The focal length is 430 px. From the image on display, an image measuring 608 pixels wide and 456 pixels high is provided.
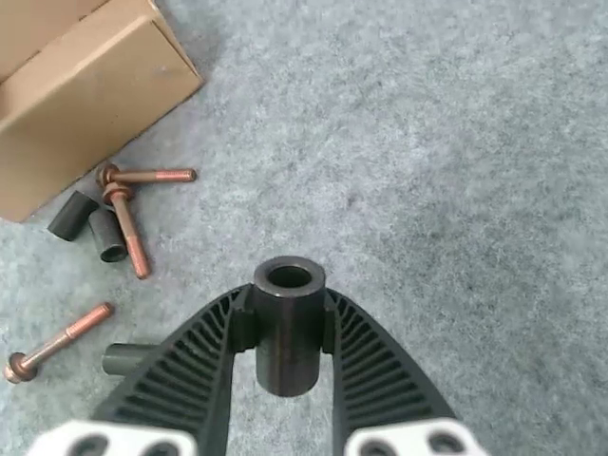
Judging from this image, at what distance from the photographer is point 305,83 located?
300mm

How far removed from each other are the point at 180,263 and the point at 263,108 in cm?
12.2

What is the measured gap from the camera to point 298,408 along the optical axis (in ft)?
0.718

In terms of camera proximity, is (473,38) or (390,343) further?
(473,38)

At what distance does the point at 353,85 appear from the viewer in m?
0.286

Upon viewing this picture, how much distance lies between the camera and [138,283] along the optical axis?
10.99 inches

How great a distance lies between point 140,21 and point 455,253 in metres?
0.238

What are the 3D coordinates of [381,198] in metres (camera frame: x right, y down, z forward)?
(0.040, -0.018, 0.249)

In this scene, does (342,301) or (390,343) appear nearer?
(390,343)

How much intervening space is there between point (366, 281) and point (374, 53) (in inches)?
6.24

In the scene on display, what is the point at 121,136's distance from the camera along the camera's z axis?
32.5 centimetres

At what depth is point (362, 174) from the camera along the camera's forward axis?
0.259 m

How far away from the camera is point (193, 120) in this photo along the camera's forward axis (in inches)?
12.67

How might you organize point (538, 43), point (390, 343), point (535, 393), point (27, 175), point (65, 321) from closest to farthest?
1. point (390, 343)
2. point (535, 393)
3. point (538, 43)
4. point (65, 321)
5. point (27, 175)

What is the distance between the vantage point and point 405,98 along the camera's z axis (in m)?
0.269

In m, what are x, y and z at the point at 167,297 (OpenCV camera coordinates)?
(-0.091, 0.043, 0.268)

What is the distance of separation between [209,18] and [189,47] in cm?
3.1

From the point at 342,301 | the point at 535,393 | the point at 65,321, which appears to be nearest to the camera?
the point at 342,301

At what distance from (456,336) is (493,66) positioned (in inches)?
6.40

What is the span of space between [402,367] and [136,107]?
28.9 centimetres

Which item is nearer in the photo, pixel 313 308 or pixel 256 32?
pixel 313 308

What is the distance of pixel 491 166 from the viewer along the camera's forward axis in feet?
0.774

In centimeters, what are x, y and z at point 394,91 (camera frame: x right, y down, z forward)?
(5.2, -8.7, 27.4)
